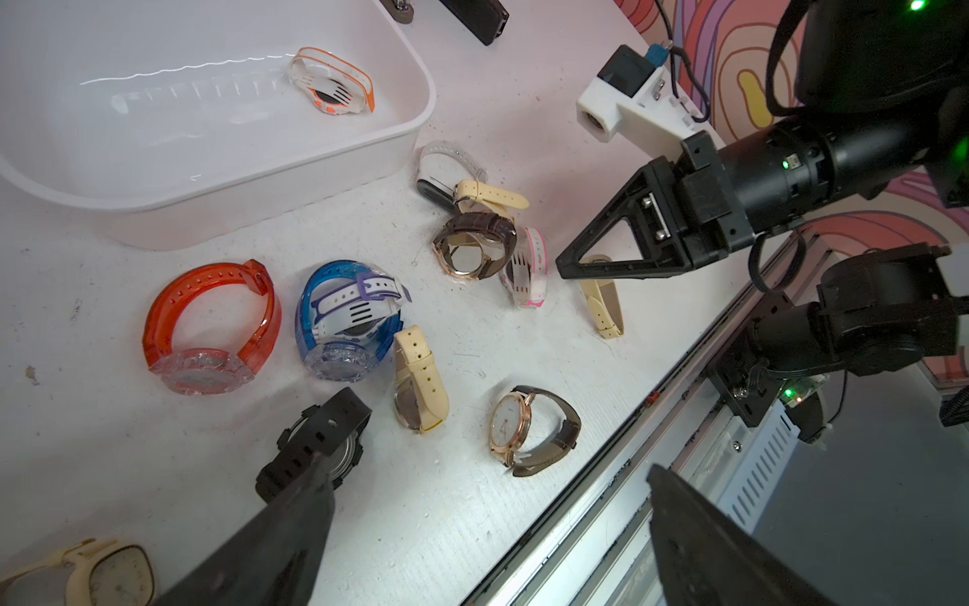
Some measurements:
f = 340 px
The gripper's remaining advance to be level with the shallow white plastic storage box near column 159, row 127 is 0.207 m.
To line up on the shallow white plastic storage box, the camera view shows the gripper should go up.
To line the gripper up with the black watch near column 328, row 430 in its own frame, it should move 0.076 m to the left and 0.039 m down.
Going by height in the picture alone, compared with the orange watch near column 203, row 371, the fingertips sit lower.
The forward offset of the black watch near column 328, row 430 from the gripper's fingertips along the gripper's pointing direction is 0.056 m.
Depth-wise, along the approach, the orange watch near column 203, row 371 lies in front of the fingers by 0.080 m.
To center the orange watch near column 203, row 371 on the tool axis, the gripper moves 0.148 m to the left and 0.024 m down.
